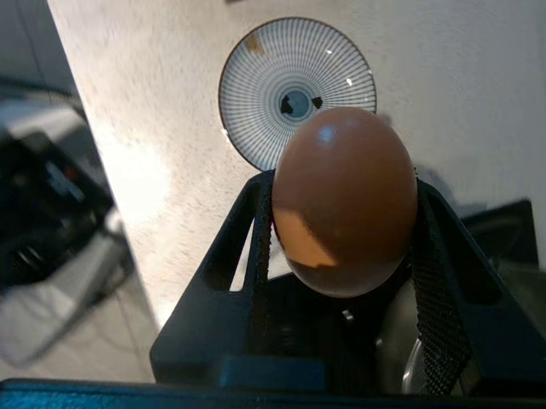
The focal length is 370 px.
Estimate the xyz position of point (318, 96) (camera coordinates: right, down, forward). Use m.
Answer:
(0.054, -0.126, 0.424)

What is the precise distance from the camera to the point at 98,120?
41.0cm

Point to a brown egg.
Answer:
(344, 202)

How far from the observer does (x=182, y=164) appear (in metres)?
0.427

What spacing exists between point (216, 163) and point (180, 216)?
74 mm

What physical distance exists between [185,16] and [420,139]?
316 mm

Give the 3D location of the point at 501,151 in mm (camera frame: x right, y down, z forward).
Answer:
(313, -73, 471)

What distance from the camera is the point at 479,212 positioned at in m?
0.467

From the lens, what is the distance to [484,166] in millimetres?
473

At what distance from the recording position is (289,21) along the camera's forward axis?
409mm

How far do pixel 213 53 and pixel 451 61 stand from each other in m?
0.301

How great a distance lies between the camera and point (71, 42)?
39.9 centimetres

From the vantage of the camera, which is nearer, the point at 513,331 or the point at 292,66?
the point at 513,331

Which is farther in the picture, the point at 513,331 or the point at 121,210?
the point at 121,210

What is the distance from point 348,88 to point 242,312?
394 mm

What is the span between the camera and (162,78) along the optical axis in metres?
0.412

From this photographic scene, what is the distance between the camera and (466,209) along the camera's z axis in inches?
18.55
